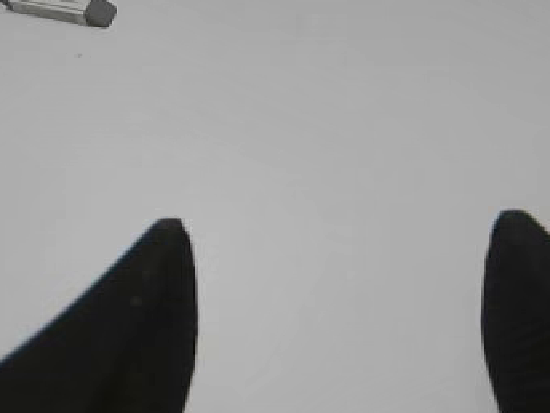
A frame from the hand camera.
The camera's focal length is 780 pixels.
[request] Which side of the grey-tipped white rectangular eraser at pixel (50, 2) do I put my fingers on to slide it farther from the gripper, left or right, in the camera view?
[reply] right
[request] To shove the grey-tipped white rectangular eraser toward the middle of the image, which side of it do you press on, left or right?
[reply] left
